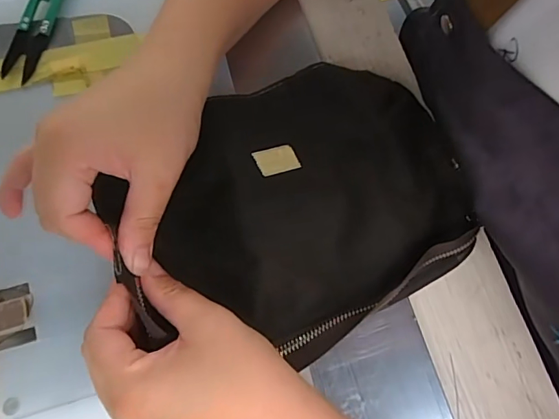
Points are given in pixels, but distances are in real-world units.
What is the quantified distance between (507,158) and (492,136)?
0.015 m

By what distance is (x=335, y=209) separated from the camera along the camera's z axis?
288 mm

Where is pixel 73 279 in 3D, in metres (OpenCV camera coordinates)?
(-0.122, 0.041, 0.268)

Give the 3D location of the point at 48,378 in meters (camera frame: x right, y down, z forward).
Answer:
(-0.130, 0.095, 0.256)

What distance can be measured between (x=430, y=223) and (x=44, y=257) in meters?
0.241

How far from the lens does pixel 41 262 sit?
27.2cm

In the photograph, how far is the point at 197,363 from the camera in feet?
0.677

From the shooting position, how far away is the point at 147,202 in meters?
0.225

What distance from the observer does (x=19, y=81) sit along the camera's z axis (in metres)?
0.301

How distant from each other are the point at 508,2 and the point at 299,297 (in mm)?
195

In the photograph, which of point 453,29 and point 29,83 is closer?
point 453,29

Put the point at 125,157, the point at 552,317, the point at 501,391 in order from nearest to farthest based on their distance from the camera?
1. the point at 125,157
2. the point at 552,317
3. the point at 501,391

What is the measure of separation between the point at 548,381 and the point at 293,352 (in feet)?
0.522

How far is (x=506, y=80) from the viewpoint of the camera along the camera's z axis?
23.7 centimetres

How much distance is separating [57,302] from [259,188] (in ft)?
0.451

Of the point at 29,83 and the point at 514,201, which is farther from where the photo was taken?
the point at 29,83

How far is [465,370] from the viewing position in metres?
0.282

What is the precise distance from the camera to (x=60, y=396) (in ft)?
0.831

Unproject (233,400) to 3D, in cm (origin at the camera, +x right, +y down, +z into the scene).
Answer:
(-2.0, 8.3, 20.1)

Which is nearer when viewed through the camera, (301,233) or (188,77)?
(188,77)

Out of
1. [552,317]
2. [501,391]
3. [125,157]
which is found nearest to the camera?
[125,157]

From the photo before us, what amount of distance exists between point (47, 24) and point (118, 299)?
0.211 m

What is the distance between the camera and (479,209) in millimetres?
268
